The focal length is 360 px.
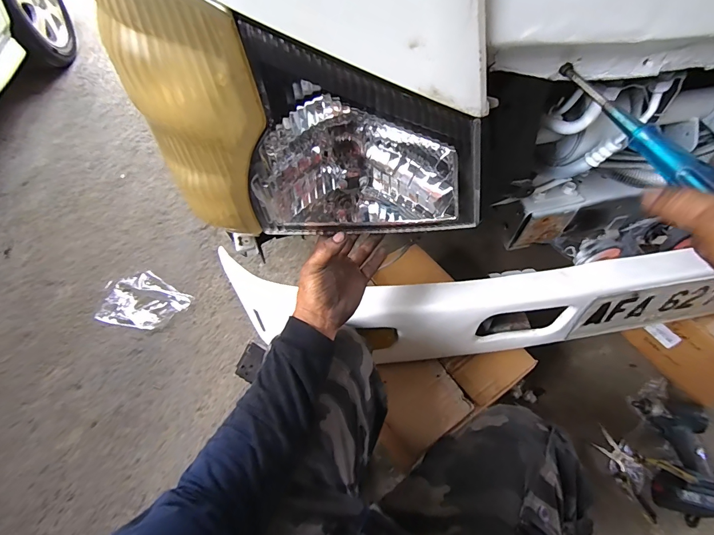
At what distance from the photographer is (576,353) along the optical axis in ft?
3.328

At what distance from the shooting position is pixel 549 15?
0.280 m

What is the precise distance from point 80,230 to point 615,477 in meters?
1.714

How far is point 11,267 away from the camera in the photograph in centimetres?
115.7

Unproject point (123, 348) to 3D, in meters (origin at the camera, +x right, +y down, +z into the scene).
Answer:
(-0.644, 0.225, 1.001)

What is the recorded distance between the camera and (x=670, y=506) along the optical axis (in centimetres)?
76.7

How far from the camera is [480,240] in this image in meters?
1.112

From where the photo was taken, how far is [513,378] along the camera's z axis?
77.2cm

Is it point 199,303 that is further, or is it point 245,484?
point 199,303

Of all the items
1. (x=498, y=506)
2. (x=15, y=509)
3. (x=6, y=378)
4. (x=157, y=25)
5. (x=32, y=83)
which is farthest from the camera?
(x=32, y=83)

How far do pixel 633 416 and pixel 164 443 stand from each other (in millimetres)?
1140

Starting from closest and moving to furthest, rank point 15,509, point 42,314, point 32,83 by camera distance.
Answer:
1. point 15,509
2. point 42,314
3. point 32,83

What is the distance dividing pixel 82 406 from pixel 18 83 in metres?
1.626

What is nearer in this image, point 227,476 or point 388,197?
point 227,476

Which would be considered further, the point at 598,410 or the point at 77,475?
the point at 598,410

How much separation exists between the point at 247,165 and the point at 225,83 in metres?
0.084

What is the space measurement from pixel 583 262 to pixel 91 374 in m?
1.196

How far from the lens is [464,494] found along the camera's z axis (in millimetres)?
460

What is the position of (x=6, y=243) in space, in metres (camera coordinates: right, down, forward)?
(-1.180, -0.080, 1.220)

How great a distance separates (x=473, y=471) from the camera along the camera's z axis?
0.476 metres

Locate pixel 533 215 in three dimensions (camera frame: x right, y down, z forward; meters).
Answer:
(0.302, -0.089, 0.619)

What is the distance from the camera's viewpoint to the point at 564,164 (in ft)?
1.744

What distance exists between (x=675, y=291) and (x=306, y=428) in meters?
0.736
